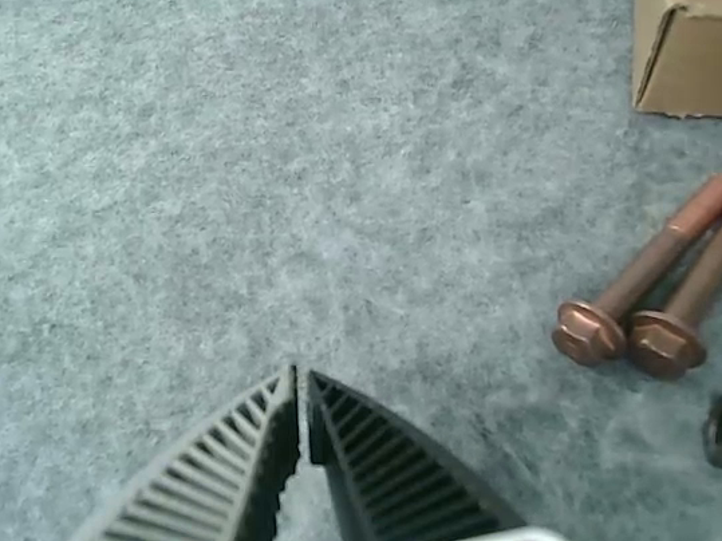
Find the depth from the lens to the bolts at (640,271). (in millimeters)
About 164 mm.
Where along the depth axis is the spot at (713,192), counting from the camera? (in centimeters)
About 17.4 cm.
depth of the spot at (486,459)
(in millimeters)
About 158 mm.
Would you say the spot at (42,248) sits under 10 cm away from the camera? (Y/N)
N.
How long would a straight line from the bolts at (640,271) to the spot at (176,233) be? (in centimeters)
About 14.7 cm.
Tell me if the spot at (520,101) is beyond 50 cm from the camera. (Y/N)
N.
